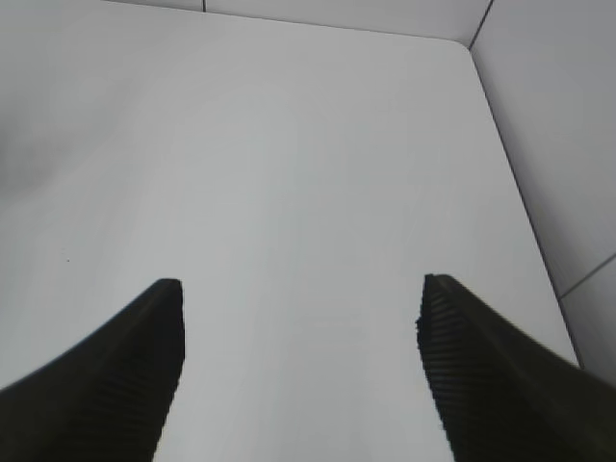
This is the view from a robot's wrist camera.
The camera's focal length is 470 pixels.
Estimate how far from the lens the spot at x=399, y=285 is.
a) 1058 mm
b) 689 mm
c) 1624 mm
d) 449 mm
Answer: d
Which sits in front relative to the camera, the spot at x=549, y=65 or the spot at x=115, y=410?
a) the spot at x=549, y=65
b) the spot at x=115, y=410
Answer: b
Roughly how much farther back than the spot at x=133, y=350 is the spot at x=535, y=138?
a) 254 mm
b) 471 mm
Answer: b
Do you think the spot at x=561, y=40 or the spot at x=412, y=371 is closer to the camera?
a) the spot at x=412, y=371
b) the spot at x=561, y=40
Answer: a
